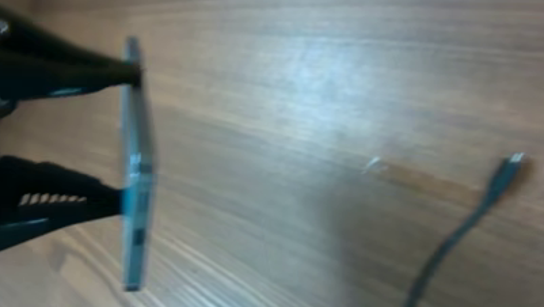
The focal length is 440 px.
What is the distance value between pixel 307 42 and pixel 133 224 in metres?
0.308

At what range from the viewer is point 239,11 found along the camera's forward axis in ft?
1.587

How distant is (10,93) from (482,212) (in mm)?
294

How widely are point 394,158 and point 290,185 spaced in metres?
0.098

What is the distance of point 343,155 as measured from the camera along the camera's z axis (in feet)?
1.248

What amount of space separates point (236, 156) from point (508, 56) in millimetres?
251

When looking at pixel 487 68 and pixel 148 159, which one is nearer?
pixel 148 159

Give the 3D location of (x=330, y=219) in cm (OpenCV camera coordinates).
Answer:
(5.0, 5.7, 37.6)

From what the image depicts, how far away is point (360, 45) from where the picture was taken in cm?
39.1

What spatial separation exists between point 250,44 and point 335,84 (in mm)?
117

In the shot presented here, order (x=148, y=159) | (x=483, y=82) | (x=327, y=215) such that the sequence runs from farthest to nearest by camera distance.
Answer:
(x=327, y=215), (x=483, y=82), (x=148, y=159)

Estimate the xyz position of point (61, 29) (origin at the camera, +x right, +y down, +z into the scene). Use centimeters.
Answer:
(-34.2, -20.1, 71.1)

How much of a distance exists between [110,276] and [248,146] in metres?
0.255

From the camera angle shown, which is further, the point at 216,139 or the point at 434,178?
the point at 216,139

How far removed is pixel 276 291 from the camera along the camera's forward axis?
0.394 m

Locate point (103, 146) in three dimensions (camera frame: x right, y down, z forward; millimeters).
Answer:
(-226, -10, 584)

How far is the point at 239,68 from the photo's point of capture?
0.468 m

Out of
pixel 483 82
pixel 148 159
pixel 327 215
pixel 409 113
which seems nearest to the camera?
pixel 148 159

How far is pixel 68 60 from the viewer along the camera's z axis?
200 mm

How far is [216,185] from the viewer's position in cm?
45.8

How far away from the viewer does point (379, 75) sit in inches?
14.78

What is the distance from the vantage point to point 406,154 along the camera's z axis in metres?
0.350

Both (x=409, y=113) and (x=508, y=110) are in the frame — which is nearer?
(x=508, y=110)
